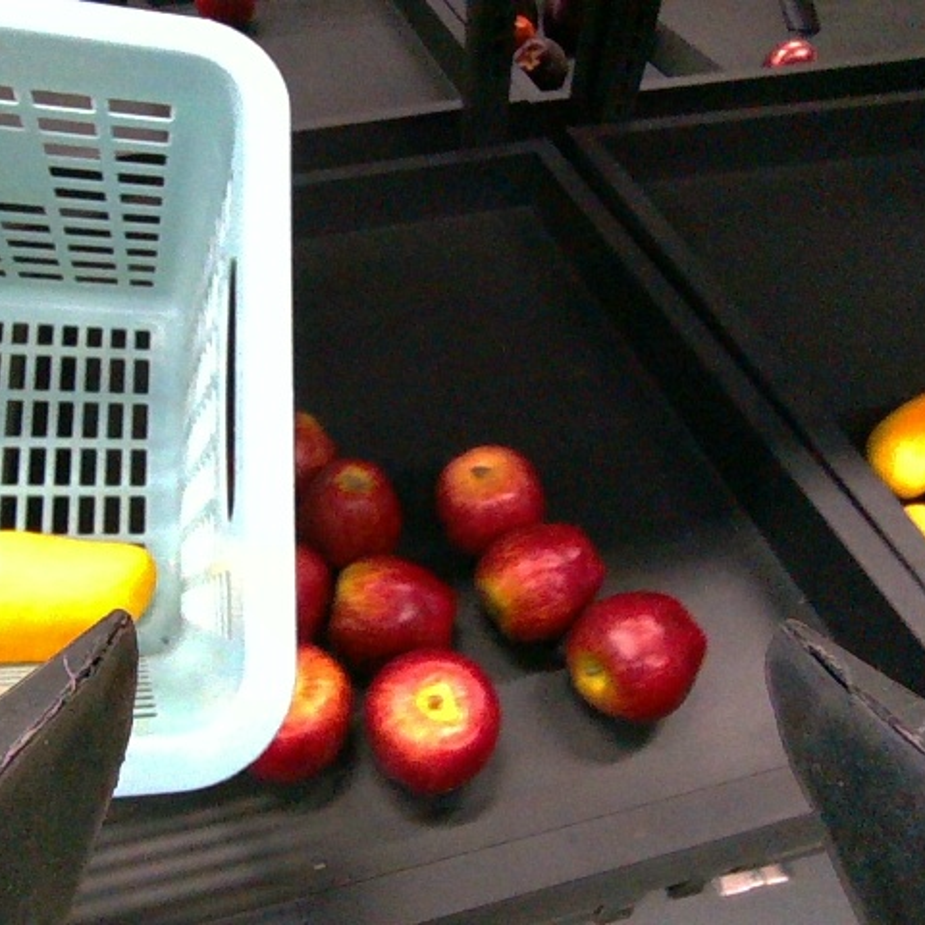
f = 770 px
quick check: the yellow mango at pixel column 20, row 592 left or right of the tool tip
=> left
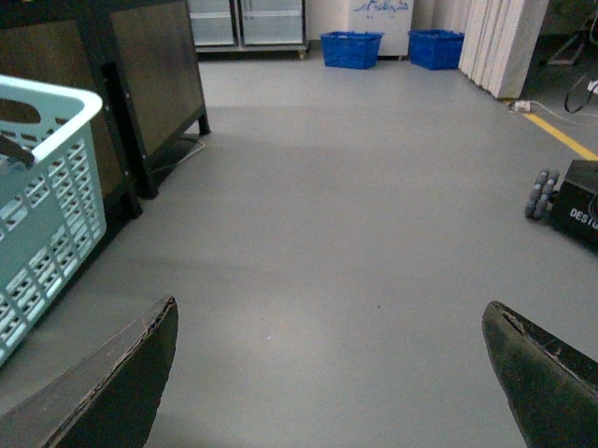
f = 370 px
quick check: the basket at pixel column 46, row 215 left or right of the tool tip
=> left
